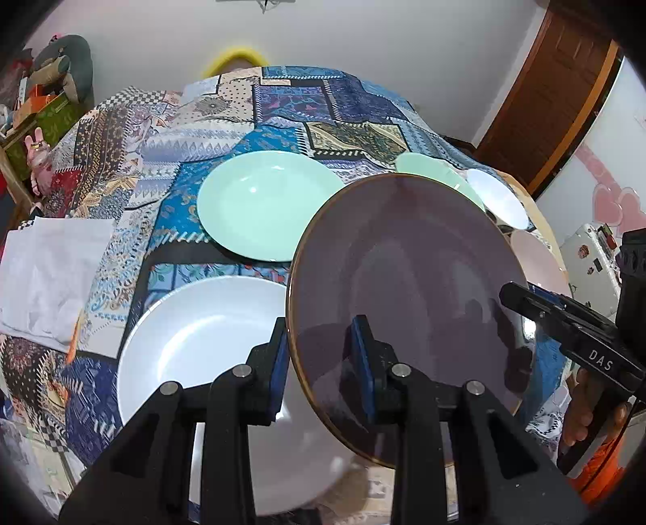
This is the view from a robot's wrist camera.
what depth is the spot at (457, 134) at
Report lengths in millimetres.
Roughly 1849 mm.
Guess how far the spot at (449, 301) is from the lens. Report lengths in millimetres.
Roughly 153 mm.
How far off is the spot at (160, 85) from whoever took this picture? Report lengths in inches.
Roughly 35.1 in.
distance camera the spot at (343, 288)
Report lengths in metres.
Roughly 0.130 m.
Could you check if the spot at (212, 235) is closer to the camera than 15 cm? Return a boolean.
False
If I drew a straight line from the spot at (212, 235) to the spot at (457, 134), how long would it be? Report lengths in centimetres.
Roughly 240.4 cm.
